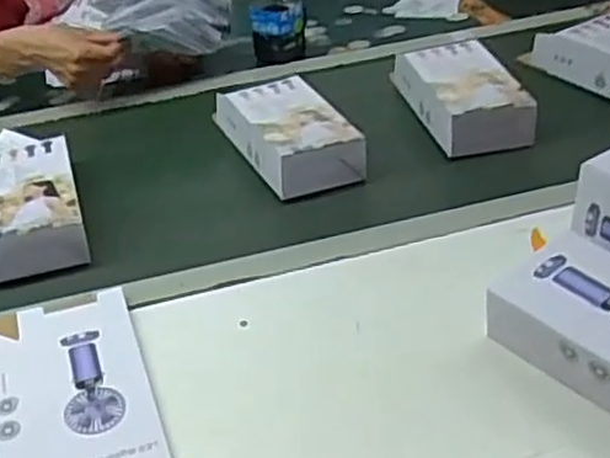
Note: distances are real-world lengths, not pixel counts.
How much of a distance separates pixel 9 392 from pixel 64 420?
5.8 cm

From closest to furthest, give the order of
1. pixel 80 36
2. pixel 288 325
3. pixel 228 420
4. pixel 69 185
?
pixel 228 420 < pixel 288 325 < pixel 69 185 < pixel 80 36

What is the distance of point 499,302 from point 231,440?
0.734ft

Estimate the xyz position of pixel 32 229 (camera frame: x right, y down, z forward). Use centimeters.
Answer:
(-25.4, 0.1, 72.8)

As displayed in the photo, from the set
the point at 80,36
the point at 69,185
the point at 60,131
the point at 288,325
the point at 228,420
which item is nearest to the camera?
the point at 228,420

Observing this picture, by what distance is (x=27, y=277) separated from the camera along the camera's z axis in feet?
2.397

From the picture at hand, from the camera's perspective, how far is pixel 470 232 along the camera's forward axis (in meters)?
0.726

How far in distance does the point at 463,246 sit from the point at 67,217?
1.203 feet

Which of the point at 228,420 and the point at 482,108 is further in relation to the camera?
the point at 482,108

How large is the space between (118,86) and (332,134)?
393 mm

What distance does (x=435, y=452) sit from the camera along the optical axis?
0.561m

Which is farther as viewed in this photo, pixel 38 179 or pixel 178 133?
pixel 178 133

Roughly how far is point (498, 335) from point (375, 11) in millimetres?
720

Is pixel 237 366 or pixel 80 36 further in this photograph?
pixel 80 36

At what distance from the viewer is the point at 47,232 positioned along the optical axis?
0.732m

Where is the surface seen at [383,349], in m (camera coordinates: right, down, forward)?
(0.063, 0.096, 0.641)

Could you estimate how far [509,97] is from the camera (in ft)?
2.733

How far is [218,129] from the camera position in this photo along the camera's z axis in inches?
36.23

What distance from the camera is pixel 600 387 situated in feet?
1.816

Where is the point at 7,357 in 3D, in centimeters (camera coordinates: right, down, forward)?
(-24.1, 10.4, 63.3)

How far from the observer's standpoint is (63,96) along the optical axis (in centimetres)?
107.5

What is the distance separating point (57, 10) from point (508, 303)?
2.969 ft

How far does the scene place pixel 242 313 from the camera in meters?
0.674
